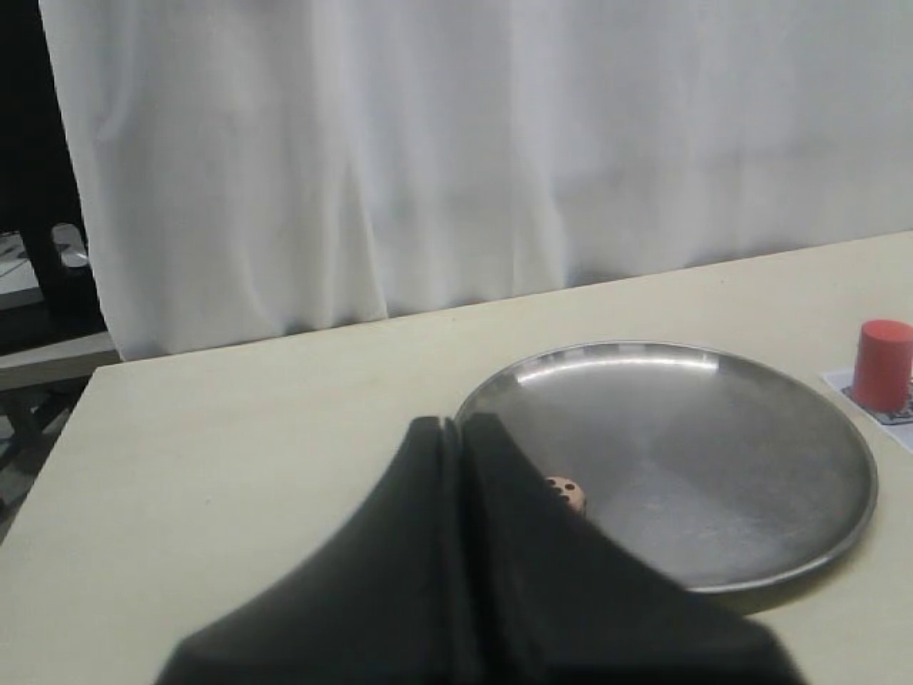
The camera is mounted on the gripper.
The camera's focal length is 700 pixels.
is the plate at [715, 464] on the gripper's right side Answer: yes
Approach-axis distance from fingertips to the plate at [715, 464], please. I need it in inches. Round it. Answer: The plate at [715, 464]: 11in.
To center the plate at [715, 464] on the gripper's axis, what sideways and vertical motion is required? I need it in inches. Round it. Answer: Move 6in right and 7in down.
